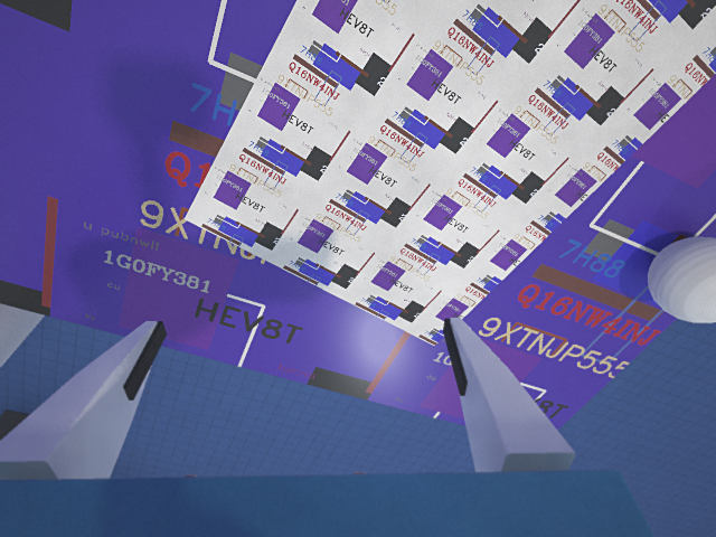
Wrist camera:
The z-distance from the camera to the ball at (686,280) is 27.4 cm.
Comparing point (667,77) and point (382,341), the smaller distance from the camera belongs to point (667,77).
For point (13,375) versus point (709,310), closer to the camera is point (709,310).
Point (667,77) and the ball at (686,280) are 12.1 cm apart.
